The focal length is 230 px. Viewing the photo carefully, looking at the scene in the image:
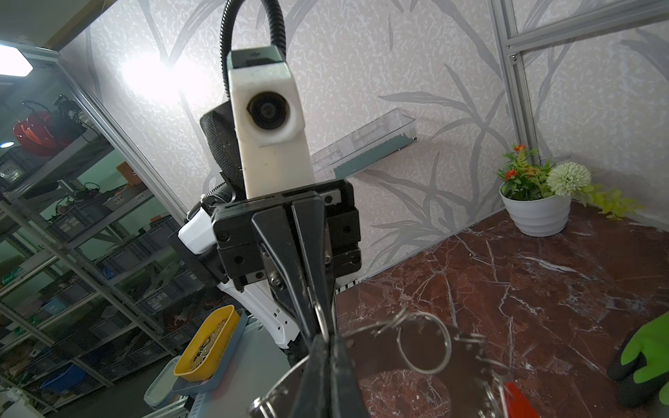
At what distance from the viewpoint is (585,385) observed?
35.2 cm

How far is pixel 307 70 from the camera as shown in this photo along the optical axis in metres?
0.634

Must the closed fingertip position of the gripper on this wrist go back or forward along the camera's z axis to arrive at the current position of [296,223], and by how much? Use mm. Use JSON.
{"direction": "forward", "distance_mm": 46}

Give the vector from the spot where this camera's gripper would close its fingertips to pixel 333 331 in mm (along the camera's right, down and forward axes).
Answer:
(4, -5, 1)

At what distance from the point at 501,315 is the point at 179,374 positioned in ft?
3.010

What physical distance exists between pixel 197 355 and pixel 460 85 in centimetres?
118.7

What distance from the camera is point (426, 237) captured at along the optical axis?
2.731ft

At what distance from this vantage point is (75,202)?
6.465 feet

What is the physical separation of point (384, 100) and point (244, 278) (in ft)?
2.089

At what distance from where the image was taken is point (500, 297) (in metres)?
0.513

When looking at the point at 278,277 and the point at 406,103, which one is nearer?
the point at 278,277

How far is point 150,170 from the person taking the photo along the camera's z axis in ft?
2.314

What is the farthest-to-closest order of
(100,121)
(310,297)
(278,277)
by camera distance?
(100,121), (278,277), (310,297)

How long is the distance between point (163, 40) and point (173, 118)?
176 millimetres

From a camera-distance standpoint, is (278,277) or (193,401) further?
(193,401)

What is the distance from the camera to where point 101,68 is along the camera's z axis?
61.4 cm

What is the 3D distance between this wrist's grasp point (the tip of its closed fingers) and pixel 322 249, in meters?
0.045

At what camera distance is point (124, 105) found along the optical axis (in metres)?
0.648

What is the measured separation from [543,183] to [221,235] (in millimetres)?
667

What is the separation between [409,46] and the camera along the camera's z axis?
0.619 m

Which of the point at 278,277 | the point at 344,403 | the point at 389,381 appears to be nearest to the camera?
the point at 344,403

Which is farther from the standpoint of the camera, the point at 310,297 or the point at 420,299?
the point at 420,299

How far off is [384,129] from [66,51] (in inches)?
33.13

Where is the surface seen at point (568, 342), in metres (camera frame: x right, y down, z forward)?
(0.412, 0.209, 0.398)

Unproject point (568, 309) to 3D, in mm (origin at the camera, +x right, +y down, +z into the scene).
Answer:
(449, 170, 434)

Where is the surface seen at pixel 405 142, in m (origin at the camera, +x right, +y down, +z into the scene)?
(0.204, -0.164, 0.603)

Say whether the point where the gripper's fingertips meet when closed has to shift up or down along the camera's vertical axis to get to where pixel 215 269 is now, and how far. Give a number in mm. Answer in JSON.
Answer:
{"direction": "down", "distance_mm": 54}
